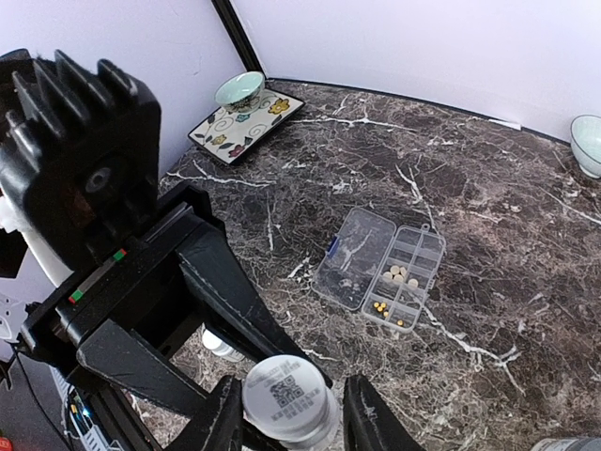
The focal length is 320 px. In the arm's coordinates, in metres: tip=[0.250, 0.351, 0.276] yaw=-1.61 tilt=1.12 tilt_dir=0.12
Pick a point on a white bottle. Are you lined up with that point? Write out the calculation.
White bottle: pixel (288, 401)
Where the gripper would land if it went straight down: (292, 389)
Offset right in the image ~ 0.000 m
Offset up in the image ~ -0.004 m
Image right, in the arm's axes = (cos(yaw), sin(yaw)) = (cos(-1.61), sin(-1.61)) = (-0.039, -0.999)
Image up, in the arm's axes = (-sin(yaw), cos(yaw)) = (0.999, -0.039)
Move = offset right * image right + offset up * image up = 0.000 * (-0.039, -0.999) + (-0.004) * (0.999, -0.039) = (-0.004, 0.000) m
Goal = tip + move = (0.250, 0.351) + (-0.004, 0.000) = (0.246, 0.351) m
Distance to move = sqrt((-0.004)**2 + 0.000**2) = 0.004 m
Lined up (within 0.02 m)? 0.004 < 0.02, so yes
